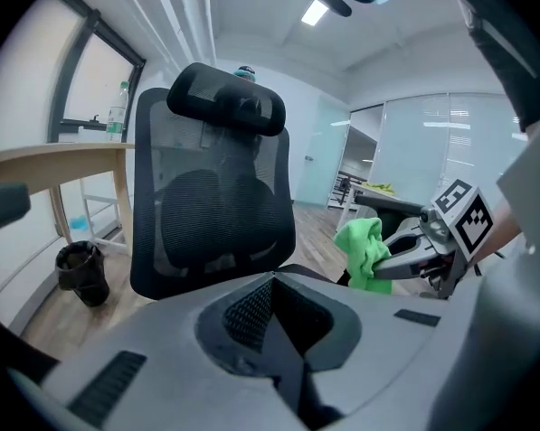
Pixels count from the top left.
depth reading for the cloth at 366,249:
6.3 inches
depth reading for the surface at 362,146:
111.8 inches
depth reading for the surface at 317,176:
104.7 inches
